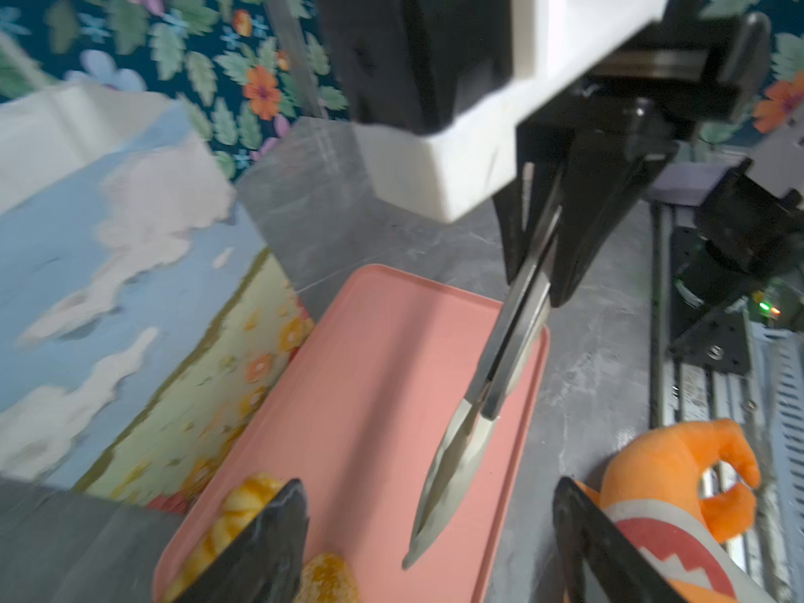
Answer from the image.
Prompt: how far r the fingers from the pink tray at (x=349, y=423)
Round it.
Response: I'd put it at 29 centimeters.

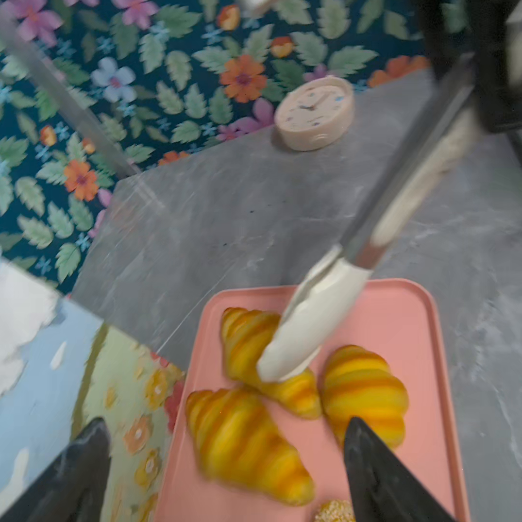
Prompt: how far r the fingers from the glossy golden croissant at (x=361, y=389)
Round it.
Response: I'd put it at 21 centimeters.

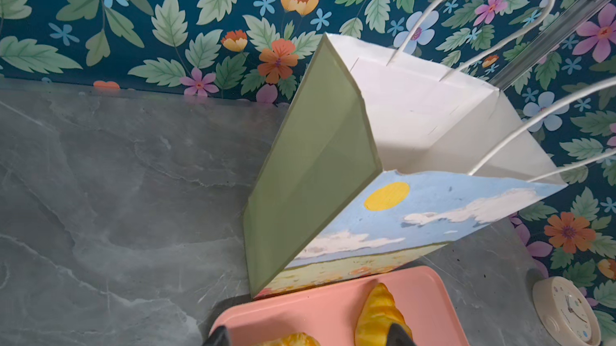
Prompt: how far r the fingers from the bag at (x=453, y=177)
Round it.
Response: I'd put it at 13 centimeters.

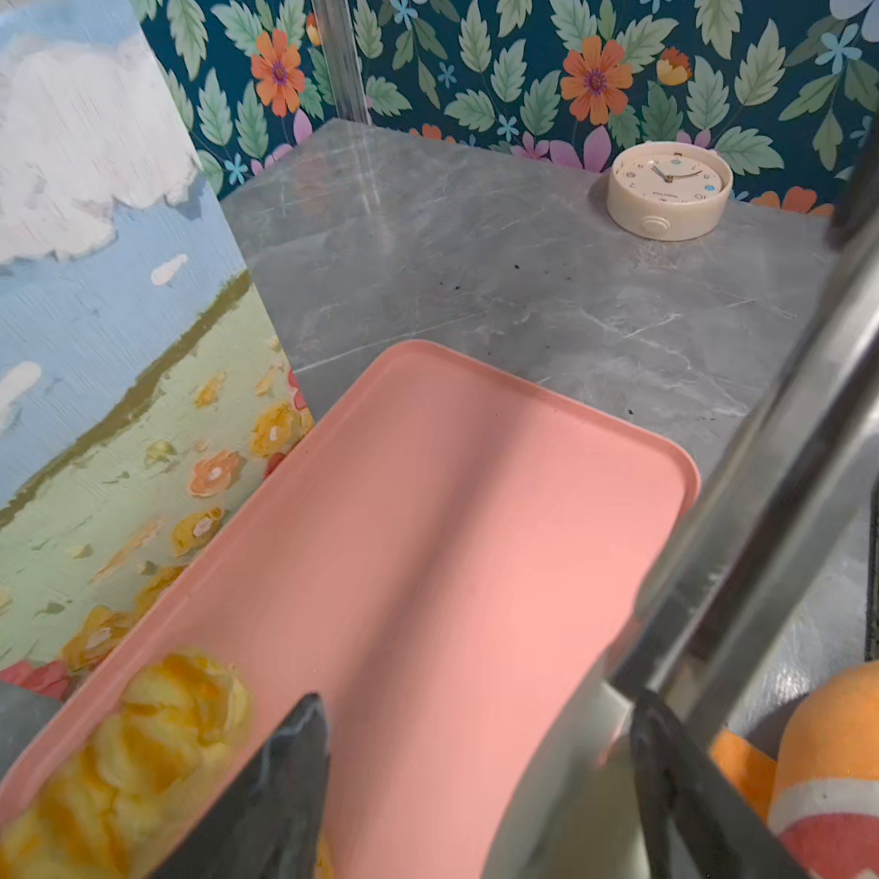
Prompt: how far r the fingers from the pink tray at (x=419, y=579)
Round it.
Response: I'd put it at 24 centimeters.

